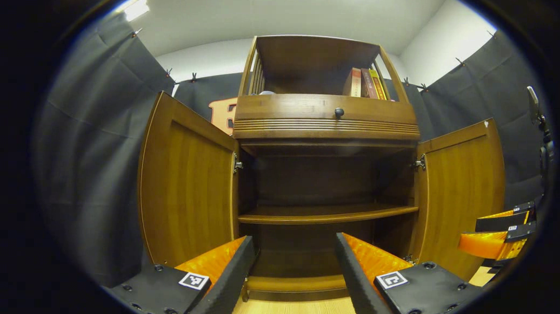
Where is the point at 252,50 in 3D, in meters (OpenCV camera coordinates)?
(-0.122, -0.494, 0.575)

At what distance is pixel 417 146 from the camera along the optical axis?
0.41 m

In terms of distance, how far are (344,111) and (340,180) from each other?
0.41 m

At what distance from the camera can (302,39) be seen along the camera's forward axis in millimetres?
593

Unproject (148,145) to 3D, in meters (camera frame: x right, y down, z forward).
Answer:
(-0.162, -0.016, 0.168)

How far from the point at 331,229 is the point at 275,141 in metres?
0.56

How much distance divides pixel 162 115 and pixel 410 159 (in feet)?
2.08

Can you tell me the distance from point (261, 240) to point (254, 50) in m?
0.96

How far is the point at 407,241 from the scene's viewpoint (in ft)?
1.30

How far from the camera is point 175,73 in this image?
147.8 centimetres

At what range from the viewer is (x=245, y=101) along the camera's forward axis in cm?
46.9

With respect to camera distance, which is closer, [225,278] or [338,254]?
[225,278]

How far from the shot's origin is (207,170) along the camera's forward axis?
1.039ft

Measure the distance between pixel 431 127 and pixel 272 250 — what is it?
4.928 feet

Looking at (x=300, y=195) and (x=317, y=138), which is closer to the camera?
(x=317, y=138)

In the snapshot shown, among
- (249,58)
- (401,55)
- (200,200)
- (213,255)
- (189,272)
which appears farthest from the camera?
(401,55)

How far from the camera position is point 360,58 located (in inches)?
25.91

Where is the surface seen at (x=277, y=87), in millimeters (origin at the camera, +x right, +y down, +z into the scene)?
(-18, -438, 882)

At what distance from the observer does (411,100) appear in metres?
1.01

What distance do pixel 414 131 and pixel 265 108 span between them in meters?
0.45

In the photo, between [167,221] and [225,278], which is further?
[167,221]

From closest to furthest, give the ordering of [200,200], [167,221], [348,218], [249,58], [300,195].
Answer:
1. [167,221]
2. [200,200]
3. [348,218]
4. [249,58]
5. [300,195]

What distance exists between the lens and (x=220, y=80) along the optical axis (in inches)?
44.95
